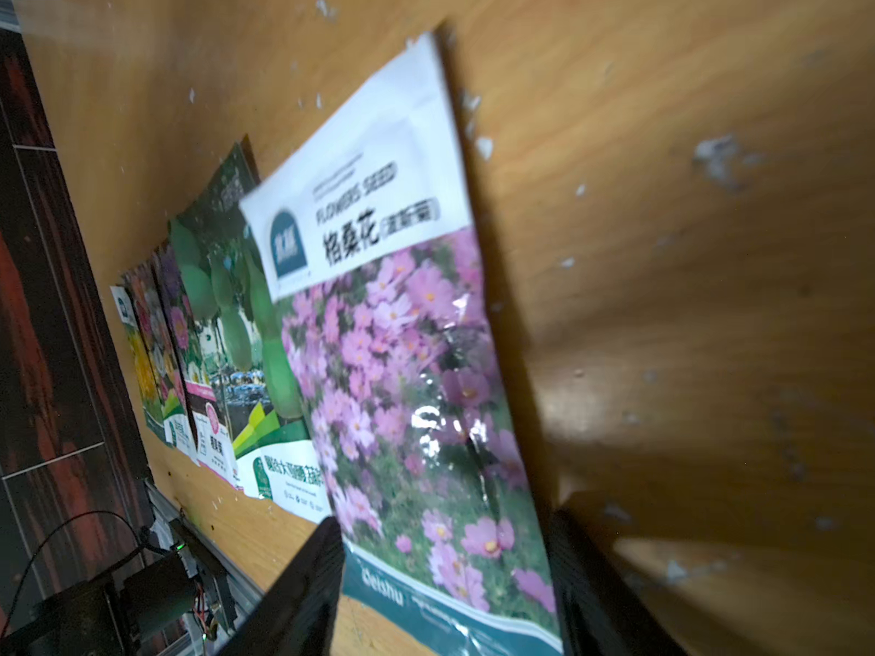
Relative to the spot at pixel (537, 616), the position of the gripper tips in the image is higher.
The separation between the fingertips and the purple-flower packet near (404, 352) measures 46 millimetres.
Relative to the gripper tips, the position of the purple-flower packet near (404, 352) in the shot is higher.
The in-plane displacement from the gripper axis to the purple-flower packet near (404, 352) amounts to 10 millimetres left and 34 millimetres up.
